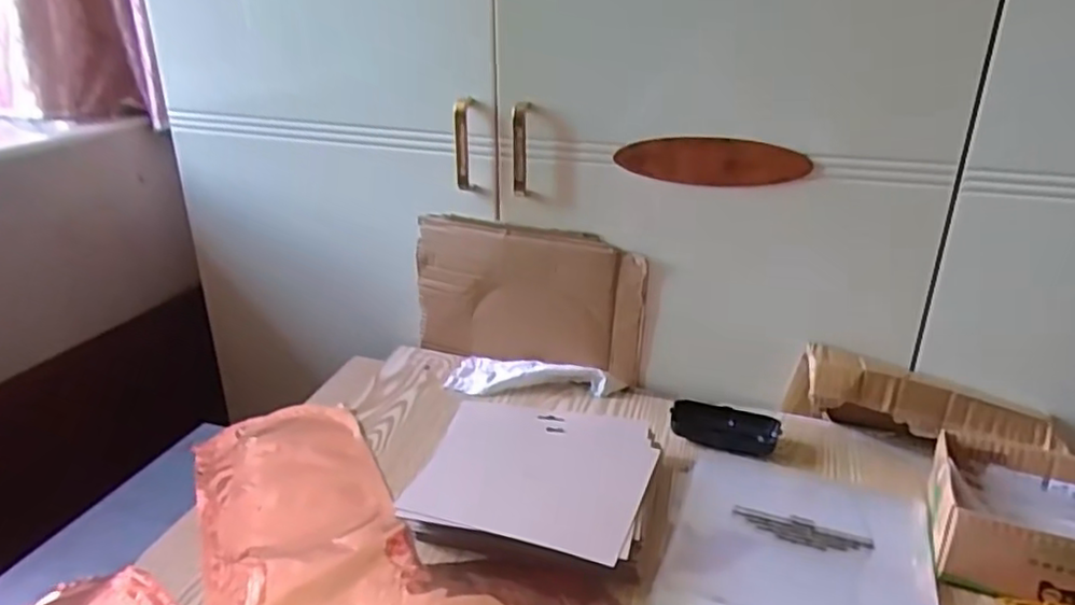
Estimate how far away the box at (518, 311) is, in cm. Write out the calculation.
Edge pixels: (417, 284), (646, 315)
Actual size ≈ 27.0 cm
Size in the image = √((646 - 417)² + (315 - 284)²) = 231 px
Focal length ≈ 720 px
Depth = focal length · actual size / size in the image = 720 · 27.0 / 231 = 84.2 cm
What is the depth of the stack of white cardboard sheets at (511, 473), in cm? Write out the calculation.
Edge pixels: (433, 452), (642, 501)
Actual size ≈ 19.3 cm
Size in the image = √((642 - 433)² + (501 - 452)²) = 215 px
Depth = focal length · actual size / size in the image = 720 · 19.3 / 215 = 64.6 cm
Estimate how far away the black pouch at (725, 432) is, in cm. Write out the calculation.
Edge pixels: (670, 416), (778, 441)
Actual size ≈ 11.5 cm
Size in the image = √((778 - 670)² + (441 - 416)²) = 111 px
Depth = focal length · actual size / size in the image = 720 · 11.5 / 111 = 74.6 cm
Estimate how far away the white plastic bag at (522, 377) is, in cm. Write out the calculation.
Edge pixels: (444, 383), (620, 384)
Actual size ≈ 20.6 cm
Size in the image = √((620 - 444)² + (384 - 383)²) = 176 px
Depth = focal length · actual size / size in the image = 720 · 20.6 / 176 = 84.3 cm
